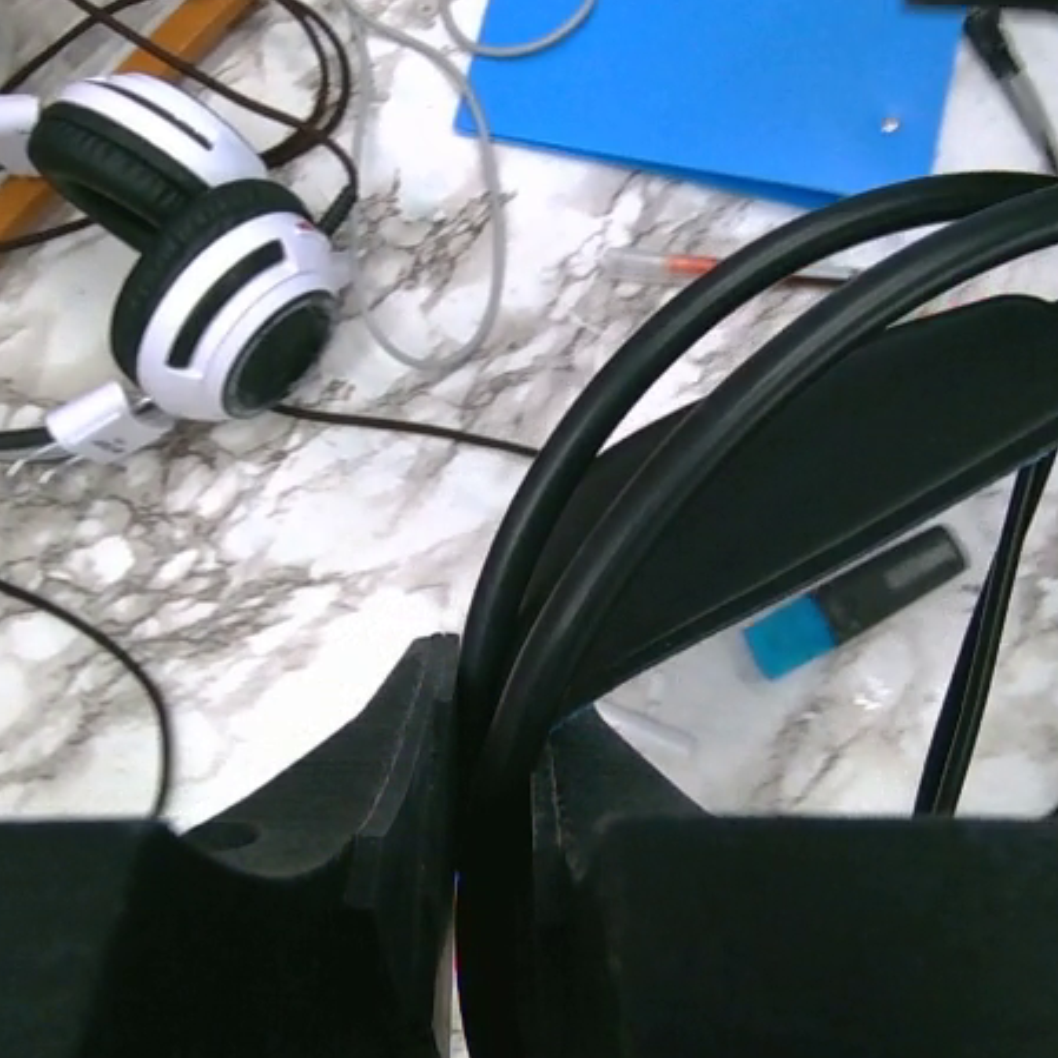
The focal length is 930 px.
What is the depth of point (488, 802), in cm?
10.1
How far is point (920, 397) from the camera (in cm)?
11.2
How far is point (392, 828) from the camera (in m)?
0.072
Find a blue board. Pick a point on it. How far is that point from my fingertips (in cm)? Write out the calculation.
Where the fingertips would meet: pixel (493, 661), depth ≈ 14.9 cm
Blue board: pixel (741, 78), depth ≈ 44.1 cm
Forward = object depth − fingertip depth = 44.1 − 14.9 = 29.2 cm
Right of the fingertips ≈ 10.5 cm
Down from the fingertips ≈ -24.3 cm
Straight-line distance = √(forward² + right² + down²) = √(29.2² + 10.5² + (-24.3)²) = 39.4 cm
